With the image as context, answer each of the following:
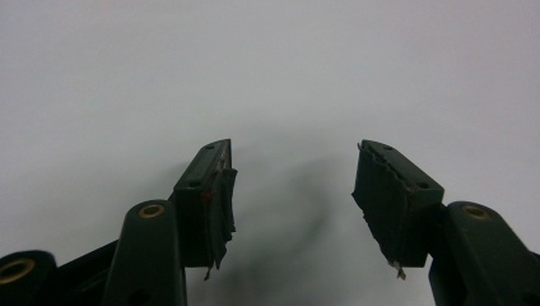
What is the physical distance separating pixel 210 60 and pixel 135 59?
4.7 centimetres

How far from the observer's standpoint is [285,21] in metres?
0.202

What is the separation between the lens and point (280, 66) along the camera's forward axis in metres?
0.183

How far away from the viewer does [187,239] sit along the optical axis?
0.254 feet

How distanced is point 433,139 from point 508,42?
122mm

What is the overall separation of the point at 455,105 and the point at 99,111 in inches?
8.67

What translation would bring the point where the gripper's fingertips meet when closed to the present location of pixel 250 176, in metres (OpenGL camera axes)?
(-0.021, -0.011, -0.038)

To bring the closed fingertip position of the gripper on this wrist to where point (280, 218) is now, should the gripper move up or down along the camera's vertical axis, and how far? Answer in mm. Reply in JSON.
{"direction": "down", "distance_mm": 31}

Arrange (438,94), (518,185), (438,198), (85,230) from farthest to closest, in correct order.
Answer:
1. (438,94)
2. (518,185)
3. (85,230)
4. (438,198)

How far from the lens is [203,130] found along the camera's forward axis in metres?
0.158

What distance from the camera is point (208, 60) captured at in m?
0.180

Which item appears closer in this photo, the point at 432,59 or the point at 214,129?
the point at 214,129

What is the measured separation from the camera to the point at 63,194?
13.8 centimetres

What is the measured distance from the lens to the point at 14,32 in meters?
0.178

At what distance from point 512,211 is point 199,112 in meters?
0.183

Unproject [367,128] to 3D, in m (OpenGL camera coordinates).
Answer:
(0.059, 0.015, -0.167)

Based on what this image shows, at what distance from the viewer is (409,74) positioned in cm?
18.9

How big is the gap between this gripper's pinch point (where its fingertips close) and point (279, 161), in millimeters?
43

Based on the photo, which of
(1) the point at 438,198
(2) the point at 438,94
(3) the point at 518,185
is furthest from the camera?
(2) the point at 438,94

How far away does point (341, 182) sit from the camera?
5.96 inches

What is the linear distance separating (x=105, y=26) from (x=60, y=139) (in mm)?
86

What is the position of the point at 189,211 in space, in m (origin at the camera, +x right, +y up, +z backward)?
(-0.022, -0.016, -0.075)

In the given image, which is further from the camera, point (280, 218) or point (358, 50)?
point (358, 50)

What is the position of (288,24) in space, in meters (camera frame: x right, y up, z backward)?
(0.013, 0.093, -0.200)

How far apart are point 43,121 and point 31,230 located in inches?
2.35

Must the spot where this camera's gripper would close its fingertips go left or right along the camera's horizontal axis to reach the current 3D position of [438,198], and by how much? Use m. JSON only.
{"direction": "right", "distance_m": 0.035}

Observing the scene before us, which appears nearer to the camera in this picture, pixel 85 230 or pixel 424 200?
pixel 424 200
